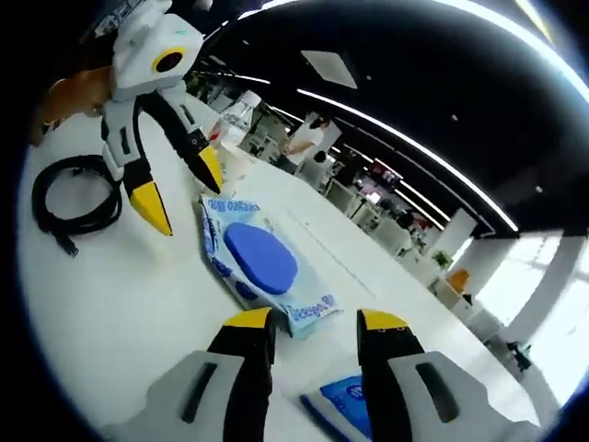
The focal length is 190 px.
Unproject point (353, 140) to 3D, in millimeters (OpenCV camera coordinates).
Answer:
(1116, -2274, 4891)

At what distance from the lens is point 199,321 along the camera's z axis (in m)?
0.12

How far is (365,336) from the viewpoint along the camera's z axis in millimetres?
79

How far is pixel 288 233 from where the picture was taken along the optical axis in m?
0.37

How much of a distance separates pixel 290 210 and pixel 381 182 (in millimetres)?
3362

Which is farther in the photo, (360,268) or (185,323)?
(360,268)

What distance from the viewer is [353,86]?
3226mm

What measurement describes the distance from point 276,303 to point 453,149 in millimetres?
4279

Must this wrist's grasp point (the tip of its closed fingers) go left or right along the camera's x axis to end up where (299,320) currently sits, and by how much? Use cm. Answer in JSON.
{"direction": "left", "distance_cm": 2.2}

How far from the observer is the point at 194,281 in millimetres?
144

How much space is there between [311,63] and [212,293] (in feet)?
14.98

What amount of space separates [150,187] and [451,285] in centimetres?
357.6

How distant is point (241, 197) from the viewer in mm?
367

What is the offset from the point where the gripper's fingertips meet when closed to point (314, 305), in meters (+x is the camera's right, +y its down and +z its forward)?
(-0.010, 0.028, 0.061)

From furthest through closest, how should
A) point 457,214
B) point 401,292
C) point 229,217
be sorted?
point 457,214 > point 401,292 > point 229,217

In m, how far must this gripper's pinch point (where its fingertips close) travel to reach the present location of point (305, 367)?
0.07

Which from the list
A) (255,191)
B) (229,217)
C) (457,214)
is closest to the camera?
(229,217)

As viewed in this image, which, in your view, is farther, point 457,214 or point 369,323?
point 457,214

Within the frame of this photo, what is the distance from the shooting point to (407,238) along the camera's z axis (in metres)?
2.55

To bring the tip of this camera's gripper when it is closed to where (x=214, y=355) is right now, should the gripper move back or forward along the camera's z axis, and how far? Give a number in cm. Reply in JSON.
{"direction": "back", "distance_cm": 7.1}

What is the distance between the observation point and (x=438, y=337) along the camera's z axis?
36.3 centimetres

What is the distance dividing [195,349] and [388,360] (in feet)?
0.39

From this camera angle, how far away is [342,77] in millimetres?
3129

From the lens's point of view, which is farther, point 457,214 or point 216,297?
point 457,214

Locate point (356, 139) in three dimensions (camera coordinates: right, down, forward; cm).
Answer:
(119.2, -230.0, 487.2)

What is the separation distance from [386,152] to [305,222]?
5048 mm

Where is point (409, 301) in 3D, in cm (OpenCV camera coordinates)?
(27.7, 22.1, 47.7)
